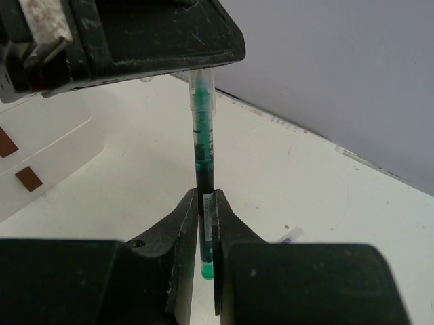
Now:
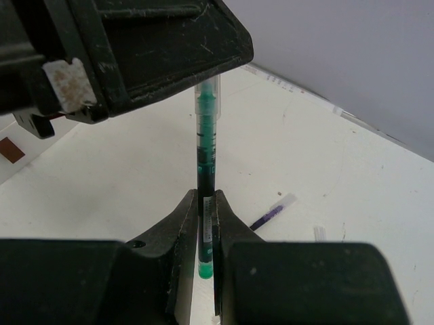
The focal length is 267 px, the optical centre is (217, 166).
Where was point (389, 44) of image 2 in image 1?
[383, 88]
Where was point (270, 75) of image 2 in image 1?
[274, 117]
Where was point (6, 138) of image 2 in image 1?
[28, 167]
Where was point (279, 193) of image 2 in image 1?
[287, 227]
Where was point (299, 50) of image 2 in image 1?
[301, 94]
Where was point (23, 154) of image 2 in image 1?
[41, 183]
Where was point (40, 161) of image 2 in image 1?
[55, 191]
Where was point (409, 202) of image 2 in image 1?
[418, 237]
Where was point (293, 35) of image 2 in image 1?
[294, 81]
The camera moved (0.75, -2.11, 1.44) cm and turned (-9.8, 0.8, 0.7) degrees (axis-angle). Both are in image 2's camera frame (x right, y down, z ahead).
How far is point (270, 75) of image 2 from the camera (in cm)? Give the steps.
In image 1: (274, 117)
Lens distortion: small
Corrected for the turn = (274, 117) rotated by (9.8, -0.8, -0.7) degrees = (272, 67)
Shift in y = 67 - 75 = -8 px, too small to triangulate
Estimated depth: about 56.7 cm
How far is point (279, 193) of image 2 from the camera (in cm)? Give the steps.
In image 1: (287, 227)
Lens distortion: small
Corrected for the turn = (287, 227) rotated by (9.8, -0.8, -0.7) degrees = (282, 179)
Shift in y = 179 - 193 = -14 px
Pixels from centre = 179 - 166 = 13 px
Depth = (focal length * move down - pixels from centre * move ahead) / shift = (267 * (-2.11) - 13 * 1.44) / (-14) = (-563.37 - 18.72) / (-14) = -582.09 / (-14) = 41.6 cm
